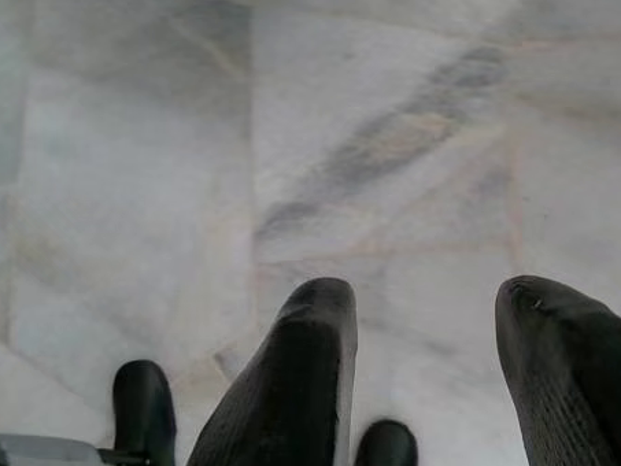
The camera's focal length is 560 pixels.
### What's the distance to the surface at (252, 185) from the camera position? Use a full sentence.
The camera depth at the surface at (252, 185) is 732 millimetres.

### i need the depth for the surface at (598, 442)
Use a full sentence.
Looking through the camera, the surface at (598, 442) is about 59 millimetres away.

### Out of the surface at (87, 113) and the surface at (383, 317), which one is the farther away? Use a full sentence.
Between the surface at (87, 113) and the surface at (383, 317), the one lying at greater depth is the surface at (87, 113).

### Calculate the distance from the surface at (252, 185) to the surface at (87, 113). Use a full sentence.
The direct distance between the surface at (252, 185) and the surface at (87, 113) works out to 275 millimetres.

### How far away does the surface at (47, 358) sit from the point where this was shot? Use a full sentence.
The camera sees the surface at (47, 358) at a depth of 725 millimetres.

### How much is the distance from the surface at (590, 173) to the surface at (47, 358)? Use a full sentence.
distance from the surface at (590, 173) to the surface at (47, 358) is roughly 721 millimetres

